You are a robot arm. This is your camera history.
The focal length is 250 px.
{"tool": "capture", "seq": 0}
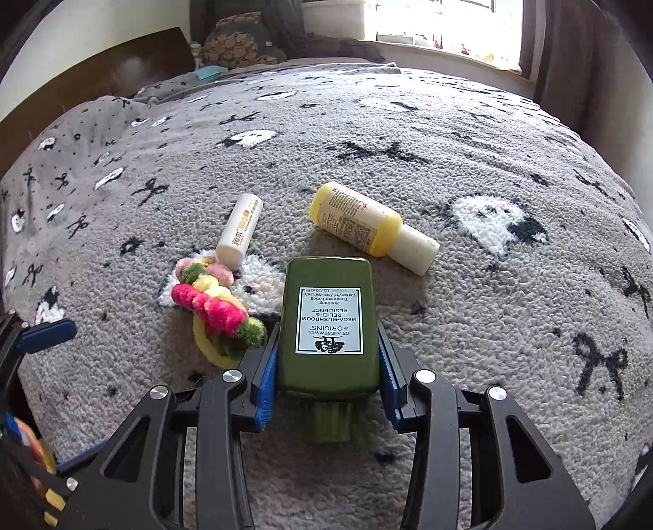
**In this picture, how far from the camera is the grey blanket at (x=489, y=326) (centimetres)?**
11.7 centimetres.

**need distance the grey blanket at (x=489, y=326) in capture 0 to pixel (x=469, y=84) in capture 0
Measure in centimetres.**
102.2 centimetres.

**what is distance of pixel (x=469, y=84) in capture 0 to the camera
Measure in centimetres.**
65.4 centimetres.

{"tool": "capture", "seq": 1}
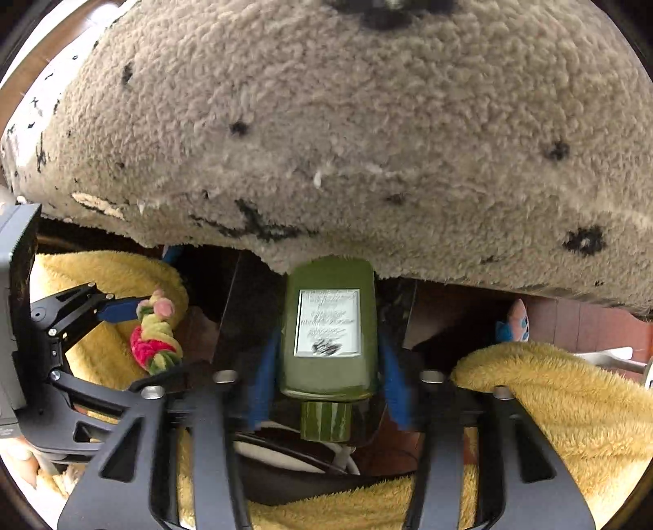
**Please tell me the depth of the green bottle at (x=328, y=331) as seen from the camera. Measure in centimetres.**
9.8 centimetres.

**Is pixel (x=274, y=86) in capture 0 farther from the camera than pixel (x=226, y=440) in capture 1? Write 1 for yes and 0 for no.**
1

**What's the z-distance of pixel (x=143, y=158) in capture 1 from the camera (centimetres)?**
9.8 centimetres.

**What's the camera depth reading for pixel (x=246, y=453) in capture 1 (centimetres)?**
25.7 centimetres.

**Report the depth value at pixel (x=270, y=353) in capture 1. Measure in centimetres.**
9.4 centimetres.

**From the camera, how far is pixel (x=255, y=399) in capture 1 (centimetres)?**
7.1 centimetres.

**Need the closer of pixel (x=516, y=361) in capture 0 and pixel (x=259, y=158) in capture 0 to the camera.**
Pixel (x=516, y=361) in capture 0.

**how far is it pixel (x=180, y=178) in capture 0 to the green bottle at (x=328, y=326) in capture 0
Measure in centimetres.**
27.6 centimetres.

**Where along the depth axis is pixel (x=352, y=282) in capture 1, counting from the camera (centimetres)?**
10.9 centimetres.

